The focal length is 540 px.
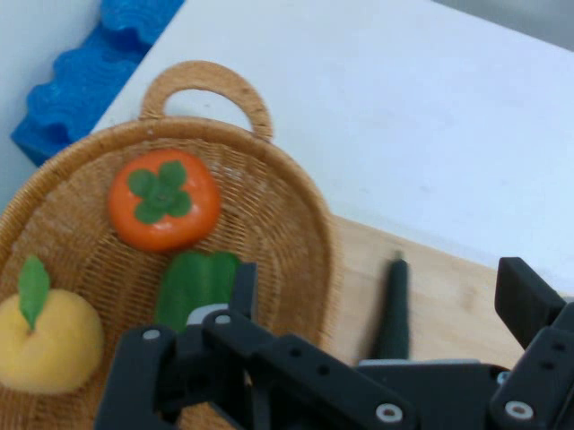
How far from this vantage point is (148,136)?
1.514 ft

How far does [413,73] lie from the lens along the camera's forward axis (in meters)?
0.56

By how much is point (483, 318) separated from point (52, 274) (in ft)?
1.18

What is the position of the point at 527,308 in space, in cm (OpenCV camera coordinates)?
(7.1, 2.8, 16.1)

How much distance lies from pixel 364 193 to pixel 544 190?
16.8 cm

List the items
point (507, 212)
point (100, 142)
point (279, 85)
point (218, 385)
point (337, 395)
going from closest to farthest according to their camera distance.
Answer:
point (337, 395) → point (218, 385) → point (100, 142) → point (507, 212) → point (279, 85)

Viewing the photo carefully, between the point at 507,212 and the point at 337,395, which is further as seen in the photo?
the point at 507,212

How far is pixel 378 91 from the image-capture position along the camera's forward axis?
1.818ft

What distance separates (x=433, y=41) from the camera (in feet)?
1.91

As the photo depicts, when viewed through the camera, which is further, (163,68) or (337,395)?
(163,68)

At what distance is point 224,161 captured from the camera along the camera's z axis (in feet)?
1.56

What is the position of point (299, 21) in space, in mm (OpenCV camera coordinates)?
(12, -210, 590)

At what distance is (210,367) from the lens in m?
0.13

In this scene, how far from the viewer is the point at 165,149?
46.8 cm

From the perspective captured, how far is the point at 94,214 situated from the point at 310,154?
0.20 metres

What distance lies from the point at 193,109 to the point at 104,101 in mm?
132

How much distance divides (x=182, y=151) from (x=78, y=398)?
0.690 ft

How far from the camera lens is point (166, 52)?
1.872 feet

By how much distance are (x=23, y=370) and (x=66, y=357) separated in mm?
28

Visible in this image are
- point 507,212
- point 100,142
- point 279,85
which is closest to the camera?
point 100,142

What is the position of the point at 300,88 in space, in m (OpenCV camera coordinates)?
(0.014, -0.129, 0.555)

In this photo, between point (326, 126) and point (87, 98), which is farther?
point (87, 98)

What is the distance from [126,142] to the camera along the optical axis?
0.46 meters
